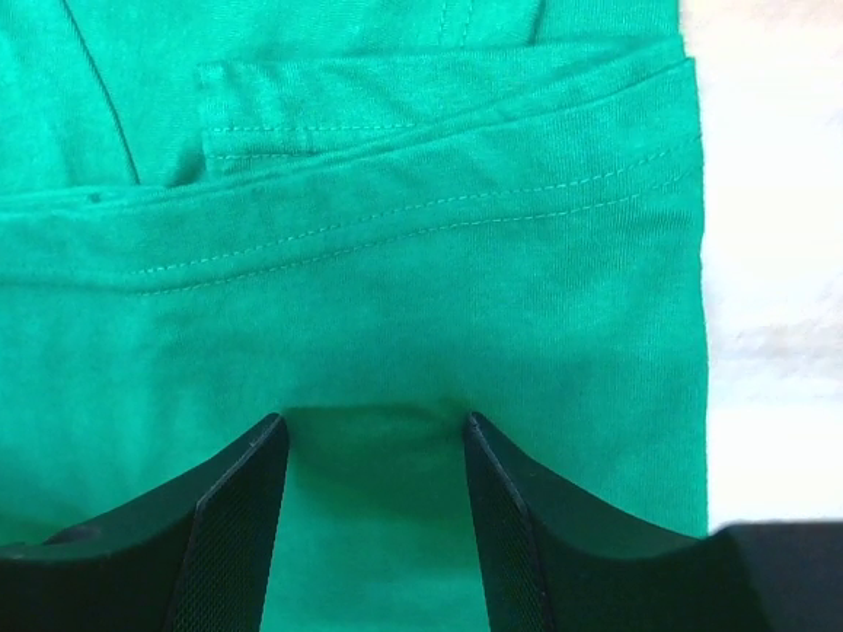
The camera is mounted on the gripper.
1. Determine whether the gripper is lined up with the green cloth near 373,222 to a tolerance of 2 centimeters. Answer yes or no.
no
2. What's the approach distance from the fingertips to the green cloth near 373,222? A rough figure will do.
About 0.03 meters along the axis.
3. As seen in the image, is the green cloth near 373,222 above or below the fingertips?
The green cloth near 373,222 appears above the fingertips in the image.
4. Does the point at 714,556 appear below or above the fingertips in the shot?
The point at 714,556 appears below the fingertips in the shot.
